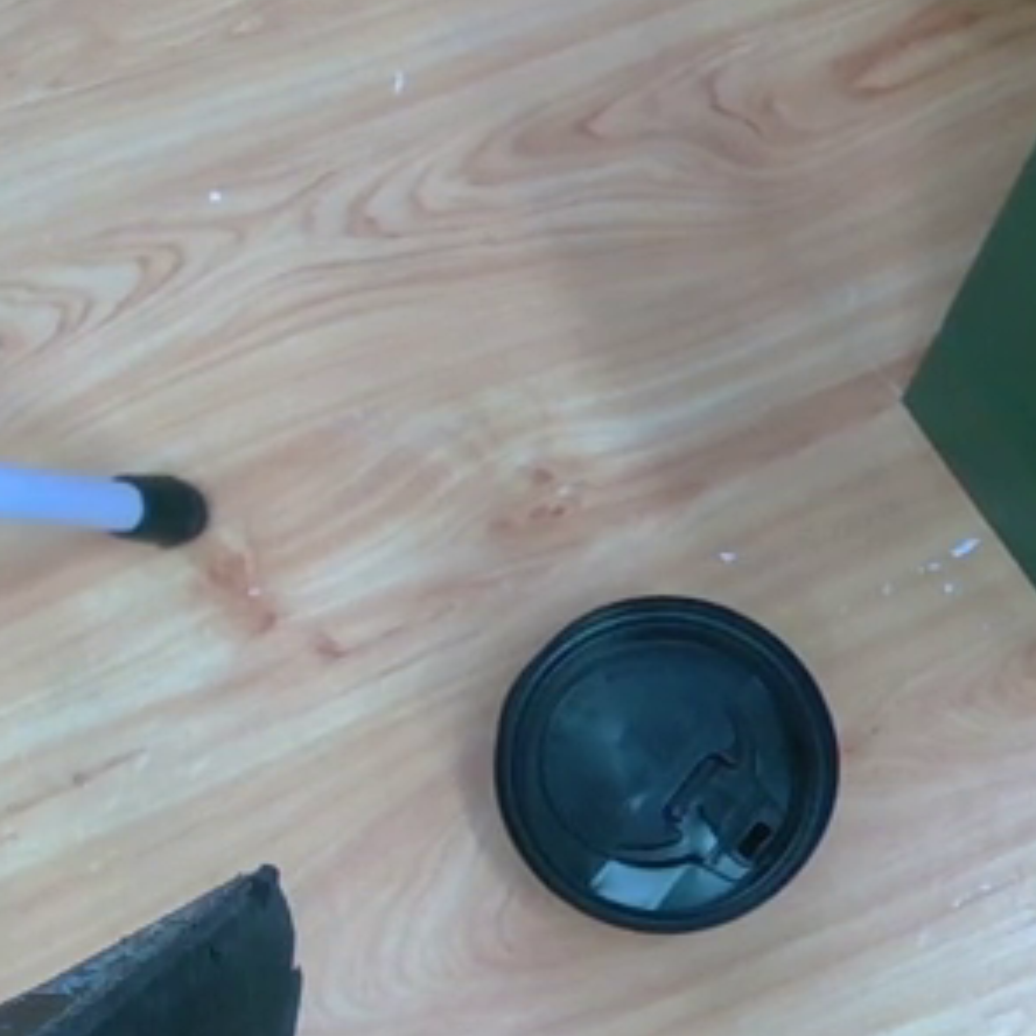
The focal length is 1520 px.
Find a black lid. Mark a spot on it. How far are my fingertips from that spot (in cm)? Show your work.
Where the fingertips would meet: at (731, 912), depth: about 14.9 cm
Black lid: at (670, 747), depth: about 41.7 cm
Forward = object depth - fingertip depth = 41.7 - 14.9 = 26.8 cm
Right of the fingertips: about -1.9 cm
Down from the fingertips: about -1.4 cm
Total distance = sqrt(forward^2 + right^2 + down^2) = sqrt(26.8^2 + (-1.9)^2 + (-1.4)^2) = 26.9 cm
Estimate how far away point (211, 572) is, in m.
0.43
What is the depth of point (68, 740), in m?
0.42
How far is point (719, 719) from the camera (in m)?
0.42
